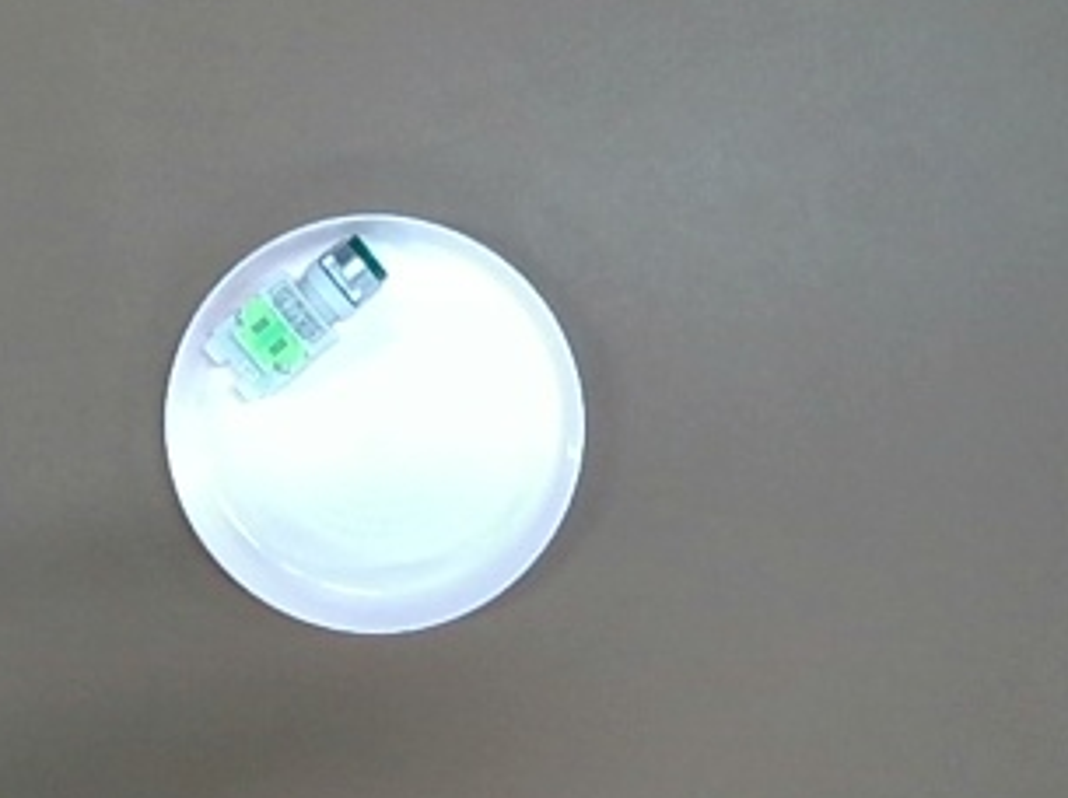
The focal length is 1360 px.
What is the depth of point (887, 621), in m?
0.624
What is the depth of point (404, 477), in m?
0.612
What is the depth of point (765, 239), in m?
0.601
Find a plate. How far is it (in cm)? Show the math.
Position in the image: (376, 495)
Opposite edges: (166, 423), (583, 423)
Size in the image = 583 - 166 = 417 px
True size ≈ 18.3 cm
Depth = focal length × true size / size in the image = 1360 × 18.3 / 417 = 59.7 cm
